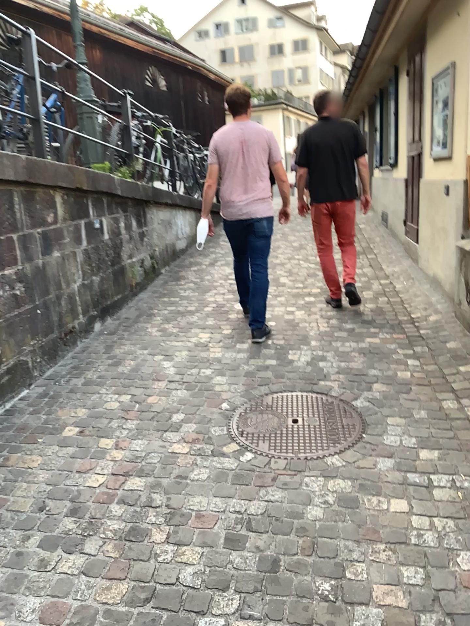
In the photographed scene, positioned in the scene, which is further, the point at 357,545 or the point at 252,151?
the point at 252,151

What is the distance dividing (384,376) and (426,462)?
931 mm

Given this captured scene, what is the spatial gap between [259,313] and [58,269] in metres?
1.55

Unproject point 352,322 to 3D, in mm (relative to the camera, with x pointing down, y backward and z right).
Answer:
(95, -4258, 949)

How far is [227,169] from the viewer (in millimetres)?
3797

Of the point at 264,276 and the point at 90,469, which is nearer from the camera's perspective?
the point at 90,469

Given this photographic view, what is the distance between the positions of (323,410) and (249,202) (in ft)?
5.52

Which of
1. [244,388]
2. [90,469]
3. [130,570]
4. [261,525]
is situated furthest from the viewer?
[244,388]

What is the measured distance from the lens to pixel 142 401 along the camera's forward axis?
318cm

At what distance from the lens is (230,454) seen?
2572 millimetres

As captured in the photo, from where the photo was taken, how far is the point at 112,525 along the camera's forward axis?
2131 mm

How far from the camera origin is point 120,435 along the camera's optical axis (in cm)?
281

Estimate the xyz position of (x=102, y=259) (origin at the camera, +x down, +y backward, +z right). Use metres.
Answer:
(-0.47, -4.73, -1.21)

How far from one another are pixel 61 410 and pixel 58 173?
5.71ft

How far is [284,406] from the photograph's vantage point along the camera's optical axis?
3018mm

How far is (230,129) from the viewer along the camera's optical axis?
383 centimetres

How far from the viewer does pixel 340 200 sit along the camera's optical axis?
444 cm

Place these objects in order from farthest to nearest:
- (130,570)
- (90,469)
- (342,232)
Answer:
(342,232)
(90,469)
(130,570)

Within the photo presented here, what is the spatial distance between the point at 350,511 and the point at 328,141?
308 centimetres

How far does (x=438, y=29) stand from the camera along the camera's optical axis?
452 centimetres

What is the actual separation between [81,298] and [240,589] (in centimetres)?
295

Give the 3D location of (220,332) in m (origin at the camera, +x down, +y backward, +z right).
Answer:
(0.17, -4.25, -0.13)
